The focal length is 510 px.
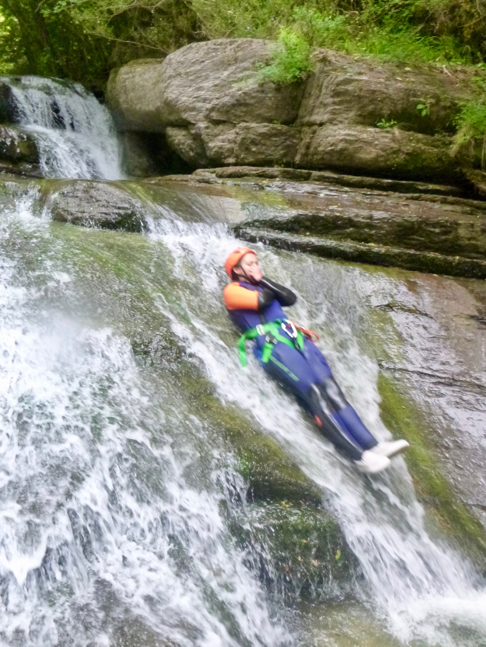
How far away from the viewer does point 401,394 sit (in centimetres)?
436

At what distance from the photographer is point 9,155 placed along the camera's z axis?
744 cm

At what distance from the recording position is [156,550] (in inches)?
107

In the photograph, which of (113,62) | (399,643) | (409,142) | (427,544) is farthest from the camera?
(113,62)

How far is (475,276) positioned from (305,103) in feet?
11.1

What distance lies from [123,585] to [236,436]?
3.74 feet

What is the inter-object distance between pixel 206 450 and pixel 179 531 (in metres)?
0.53

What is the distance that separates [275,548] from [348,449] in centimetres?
95

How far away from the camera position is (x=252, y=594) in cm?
273

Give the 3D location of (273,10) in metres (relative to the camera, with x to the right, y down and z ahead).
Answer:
(0.48, -5.01, 8.44)

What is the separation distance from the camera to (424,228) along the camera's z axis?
5816 millimetres

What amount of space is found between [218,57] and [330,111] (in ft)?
6.86

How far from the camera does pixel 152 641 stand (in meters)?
2.21

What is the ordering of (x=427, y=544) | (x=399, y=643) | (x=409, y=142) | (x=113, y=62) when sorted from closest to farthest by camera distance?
(x=399, y=643) < (x=427, y=544) < (x=409, y=142) < (x=113, y=62)

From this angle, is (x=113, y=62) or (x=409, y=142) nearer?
(x=409, y=142)

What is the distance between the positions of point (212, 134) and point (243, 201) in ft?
6.67

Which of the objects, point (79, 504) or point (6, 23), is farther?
point (6, 23)

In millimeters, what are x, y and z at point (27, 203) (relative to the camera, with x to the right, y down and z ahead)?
(-2284, -1273, 5480)

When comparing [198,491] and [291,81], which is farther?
[291,81]

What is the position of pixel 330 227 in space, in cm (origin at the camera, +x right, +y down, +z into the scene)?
(98, -107, 583)

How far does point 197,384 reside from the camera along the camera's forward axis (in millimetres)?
3601

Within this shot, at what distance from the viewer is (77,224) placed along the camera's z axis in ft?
17.1

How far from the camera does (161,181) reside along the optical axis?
7.61 metres
